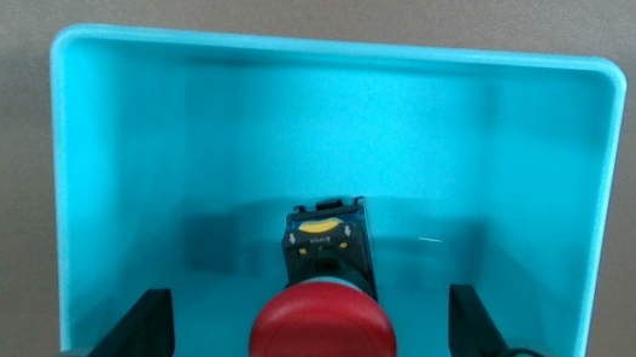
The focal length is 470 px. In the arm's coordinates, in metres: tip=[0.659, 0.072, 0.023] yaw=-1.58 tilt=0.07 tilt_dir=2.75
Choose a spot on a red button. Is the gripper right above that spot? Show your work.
Red button: at (324, 349)
Spot straight below the gripper: (313, 297)
Gap right in the image: about 0.007 m
Gap up in the image: about 0.013 m (measured parallel to the ground, though from here the point appears below the landing spot)
Image right, in the arm's axes = (cos(yaw), sin(yaw)) = (cos(-1.58), sin(-1.58)) = (-0.009, -1.000)
Image up, in the arm's axes = (-sin(yaw), cos(yaw)) = (1.000, -0.009)
Move = gap right * image right + gap up * image up = 0.007 * (-0.009, -1.000) + 0.013 * (1.000, -0.009) = (0.013, -0.007) m
New position = tip + move = (0.659, 0.072) + (0.013, -0.007) = (0.672, 0.065) m
Distance to move = sqrt(0.013^2 + (-0.007)^2) = 0.015 m
Lined up (within 0.02 m)? 0.015 < 0.02, so yes
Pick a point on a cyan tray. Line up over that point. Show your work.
Cyan tray: at (316, 117)
Spot straight below the gripper: (313, 297)
Gap right in the image: about -0.001 m
Gap up in the image: about 0.060 m
Image right, in the arm's axes = (cos(yaw), sin(yaw)) = (cos(-1.58), sin(-1.58)) = (-0.009, -1.000)
Image up, in the arm's axes = (-sin(yaw), cos(yaw)) = (1.000, -0.009)
Move = gap right * image right + gap up * image up = -0.001 * (-0.009, -1.000) + 0.060 * (1.000, -0.009) = (0.060, 0.000) m
New position = tip + move = (0.659, 0.072) + (0.060, 0.000) = (0.719, 0.072) m
Distance to move = sqrt(0.060^2 + 0.000^2) = 0.060 m
Lined up already (within 0.02 m)? 0.060 >= 0.02, so no
